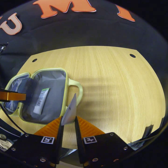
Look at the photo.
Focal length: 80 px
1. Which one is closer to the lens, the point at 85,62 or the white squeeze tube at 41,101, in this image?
The white squeeze tube at 41,101 is in front.
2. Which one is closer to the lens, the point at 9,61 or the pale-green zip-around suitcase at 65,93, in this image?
The pale-green zip-around suitcase at 65,93 is in front.
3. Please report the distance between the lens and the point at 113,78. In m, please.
Its depth is about 0.392 m.
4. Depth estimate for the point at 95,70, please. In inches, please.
Roughly 17.1 in from the viewpoint.
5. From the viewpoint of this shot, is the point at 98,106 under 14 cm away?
no
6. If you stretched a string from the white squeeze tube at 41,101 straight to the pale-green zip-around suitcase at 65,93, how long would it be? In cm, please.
Around 13.5 cm, point to point.
